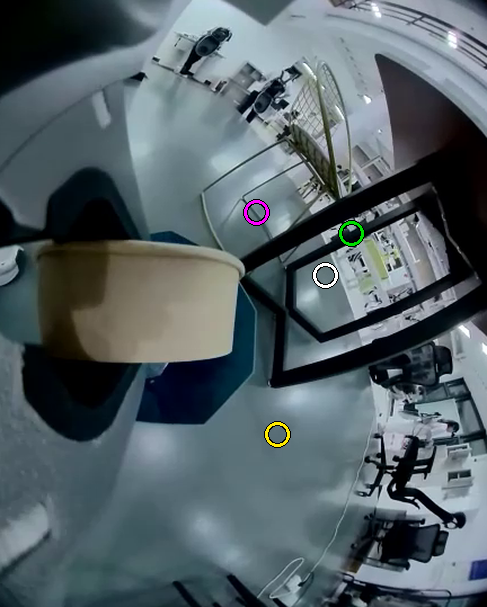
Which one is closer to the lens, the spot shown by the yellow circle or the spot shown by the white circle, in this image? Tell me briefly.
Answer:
The nearer one is the spot shown by the yellow circle.
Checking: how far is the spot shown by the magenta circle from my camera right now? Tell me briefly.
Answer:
Somewhere near 96.8 centimeters.
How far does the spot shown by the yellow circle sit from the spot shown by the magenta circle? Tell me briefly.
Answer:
It's about 111.8 centimeters.
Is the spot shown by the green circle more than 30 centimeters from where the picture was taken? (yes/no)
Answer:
Yes.
